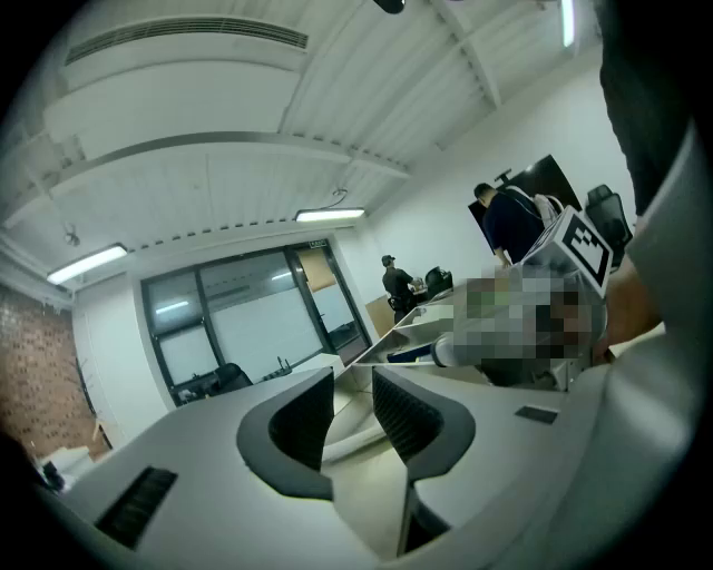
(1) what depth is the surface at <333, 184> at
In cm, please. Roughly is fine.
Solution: 264 cm
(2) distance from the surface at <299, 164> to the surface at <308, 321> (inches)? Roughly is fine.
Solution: 105 in
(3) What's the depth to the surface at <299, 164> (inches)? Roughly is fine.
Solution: 75 in
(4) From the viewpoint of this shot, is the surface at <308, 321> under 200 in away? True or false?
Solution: true
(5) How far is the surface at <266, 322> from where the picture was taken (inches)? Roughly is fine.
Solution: 107 in
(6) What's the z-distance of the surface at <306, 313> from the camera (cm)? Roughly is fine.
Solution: 320 cm
